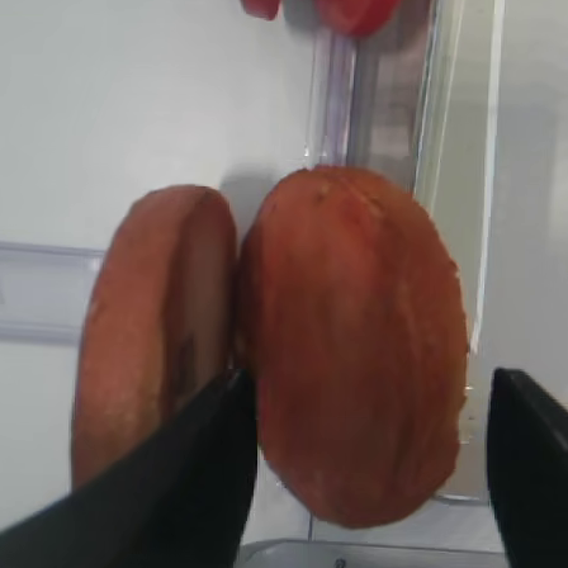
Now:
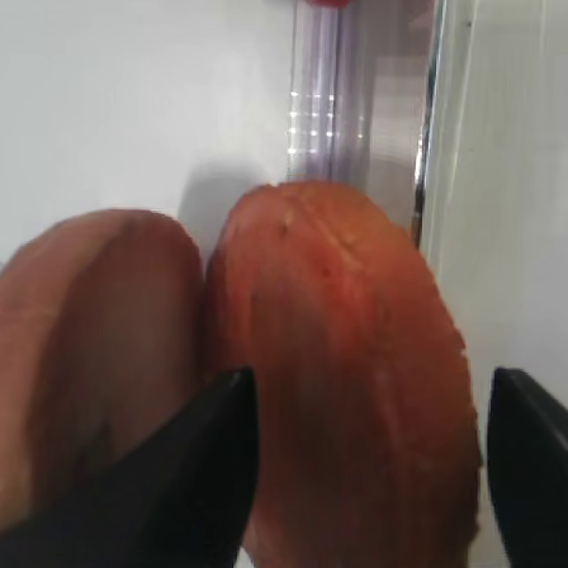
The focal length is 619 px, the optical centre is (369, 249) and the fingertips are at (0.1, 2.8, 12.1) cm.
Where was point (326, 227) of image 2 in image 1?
[357, 190]
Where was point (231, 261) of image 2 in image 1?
[268, 231]
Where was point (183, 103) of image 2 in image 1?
[221, 117]
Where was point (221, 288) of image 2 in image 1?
[261, 253]
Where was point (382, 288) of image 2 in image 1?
[400, 228]
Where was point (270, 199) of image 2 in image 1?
[307, 179]
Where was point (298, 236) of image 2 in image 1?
[333, 200]
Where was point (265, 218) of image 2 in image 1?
[302, 193]
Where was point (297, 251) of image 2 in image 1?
[332, 211]
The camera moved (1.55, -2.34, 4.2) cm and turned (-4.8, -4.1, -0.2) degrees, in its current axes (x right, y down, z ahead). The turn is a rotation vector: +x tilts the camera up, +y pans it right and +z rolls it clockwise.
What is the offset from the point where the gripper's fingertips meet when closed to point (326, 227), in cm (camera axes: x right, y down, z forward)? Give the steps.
In image 1: (357, 190)
Lens distortion: small
Without the rotation = (357, 190) rotated by (4.8, 4.1, 0.2) degrees = (402, 137)
Parallax in y = 137 - 227 = -90 px
Pixels from centre = 137 - 249 = -112 px
Depth = (focal length * move down - pixels from centre * move ahead) / parallax = (619 * (-2.34) - (-112) * 4.2) / (-90) = (-1448.46 - (-470.4)) / (-90) = -978.06 / (-90) = 10.9 cm
Right of the camera = (x - centre x) * depth / focal length = (326 - 369) * 10.9 / 619 = -0.8 cm
Down from the camera = (y - centre y) * depth / focal length = (227 - 249) * 10.9 / 619 = -0.4 cm
Offset = (right, down, depth) - fingertips = (-0.8, -0.4, 10.9) - (0.1, 2.8, 12.1) = (-0.9, -3.2, -1.2) cm
Between the fingers? no
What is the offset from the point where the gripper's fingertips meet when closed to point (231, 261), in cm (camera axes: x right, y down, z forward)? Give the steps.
In image 1: (268, 231)
Lens distortion: small
Without the rotation = (268, 231) rotated by (4.8, 4.1, 0.2) degrees = (313, 179)
Parallax in x = 313 - 231 = 82 px
Pixels from centre = 313 - 369 = -56 px
Depth = (focal length * move right - pixels from centre * move ahead) / parallax = (619 * 1.55 - (-56) * 4.2) / 82 = (959.45 - (-235.2)) / 82 = 1194.65 / 82 = 14.6 cm
Right of the camera = (x - centre x) * depth / focal length = (231 - 369) * 14.6 / 619 = -3.3 cm
Down from the camera = (y - centre y) * depth / focal length = (261 - 249) * 14.6 / 619 = 0.3 cm
Offset = (right, down, depth) - fingertips = (-3.3, 0.3, 14.6) - (0.1, 2.8, 12.1) = (-3.4, -2.5, 2.5) cm
Between the fingers? no
